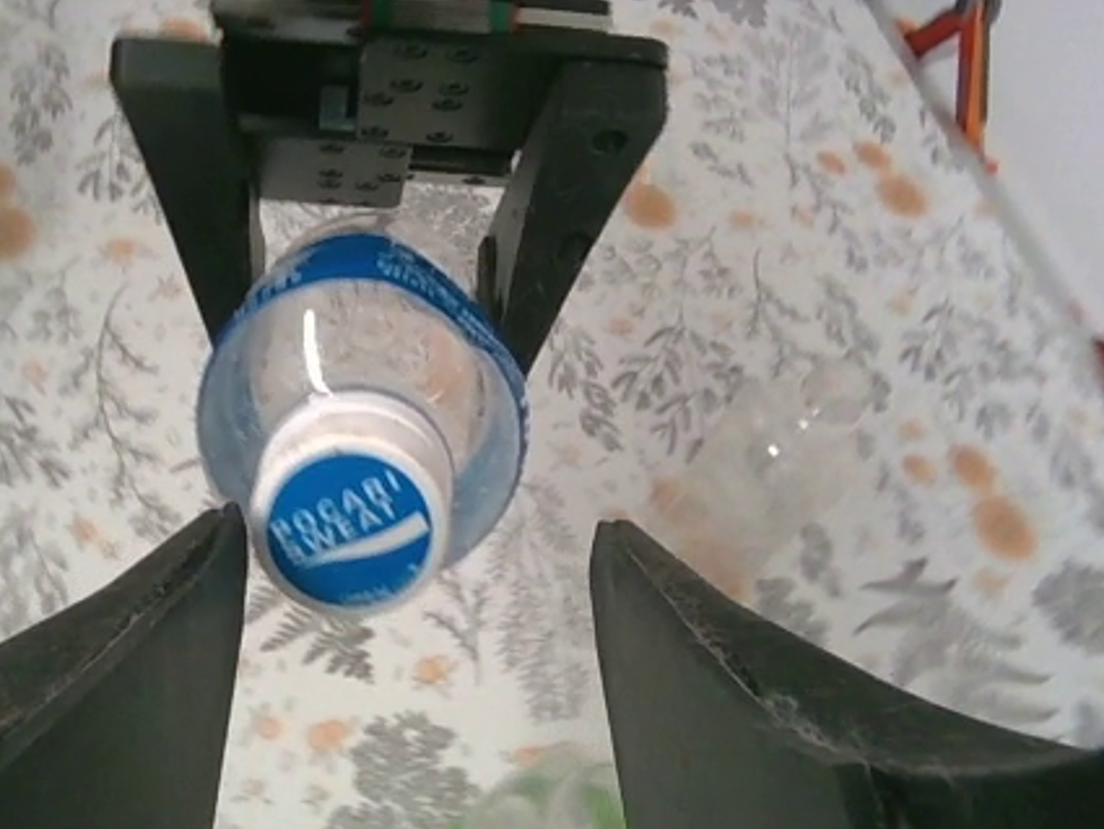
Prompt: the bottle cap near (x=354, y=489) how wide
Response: 0.028 metres wide.

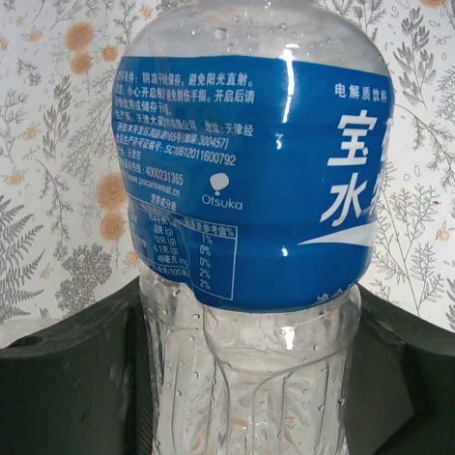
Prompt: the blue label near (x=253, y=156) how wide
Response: 0.054 metres wide.

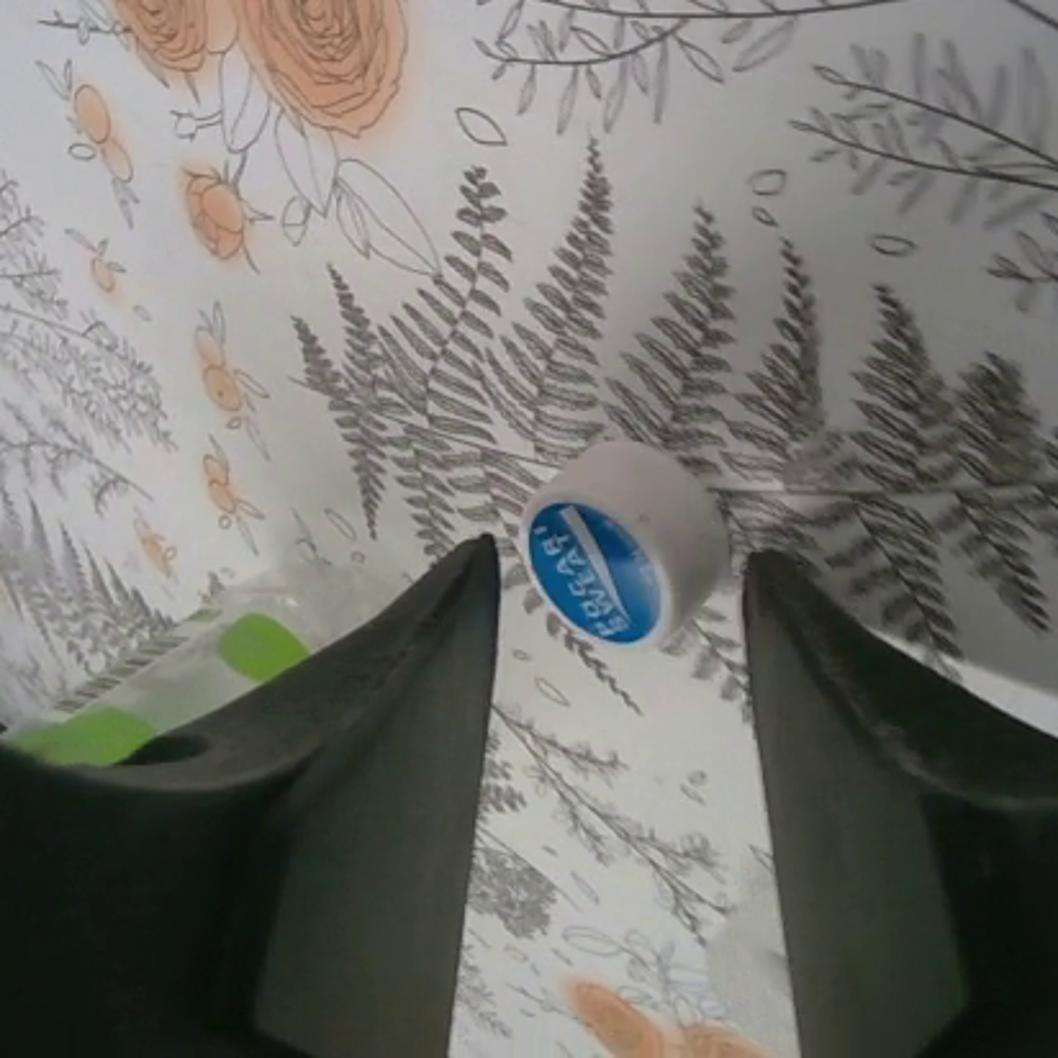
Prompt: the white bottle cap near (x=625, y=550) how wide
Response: 0.027 metres wide.

